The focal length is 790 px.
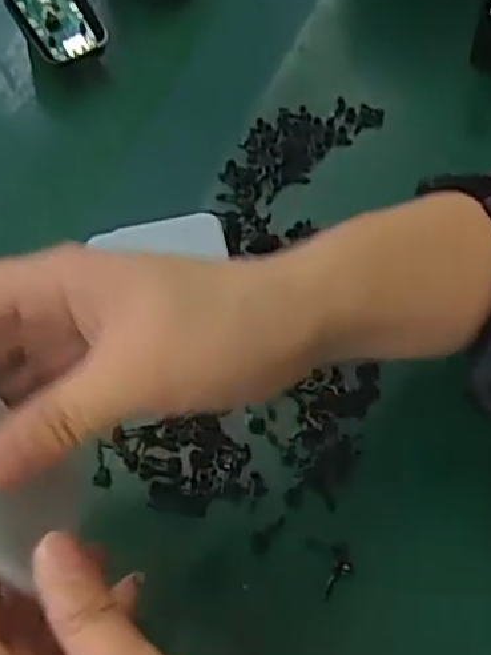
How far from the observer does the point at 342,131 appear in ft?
1.520

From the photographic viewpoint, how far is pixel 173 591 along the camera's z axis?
0.314 m

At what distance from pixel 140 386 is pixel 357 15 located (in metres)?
0.364

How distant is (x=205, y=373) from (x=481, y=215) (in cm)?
12.3

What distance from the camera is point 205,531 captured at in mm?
329

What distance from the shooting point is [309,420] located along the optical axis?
0.358m

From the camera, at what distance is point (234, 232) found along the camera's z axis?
0.420 m

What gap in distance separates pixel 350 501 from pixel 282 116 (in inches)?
9.24

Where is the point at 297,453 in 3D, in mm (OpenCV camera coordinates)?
(23, 56, 351)

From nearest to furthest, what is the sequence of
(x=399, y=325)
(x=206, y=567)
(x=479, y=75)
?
(x=399, y=325), (x=206, y=567), (x=479, y=75)

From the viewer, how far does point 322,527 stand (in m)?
0.332

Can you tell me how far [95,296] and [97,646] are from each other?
103 mm

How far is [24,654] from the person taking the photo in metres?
0.247

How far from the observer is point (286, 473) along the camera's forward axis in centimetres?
34.6

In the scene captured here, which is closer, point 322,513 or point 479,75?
point 322,513

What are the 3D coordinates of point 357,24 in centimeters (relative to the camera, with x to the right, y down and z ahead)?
(7.0, -18.7, 51.7)

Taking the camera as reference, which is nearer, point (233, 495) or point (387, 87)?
point (233, 495)

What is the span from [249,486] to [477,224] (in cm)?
14.3

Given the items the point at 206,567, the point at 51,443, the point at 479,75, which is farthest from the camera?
the point at 479,75

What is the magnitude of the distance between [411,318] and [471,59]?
278 millimetres

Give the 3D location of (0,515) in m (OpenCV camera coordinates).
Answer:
(-0.072, 0.055, 0.231)

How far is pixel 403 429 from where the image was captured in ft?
1.168

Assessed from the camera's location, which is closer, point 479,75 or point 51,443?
point 51,443
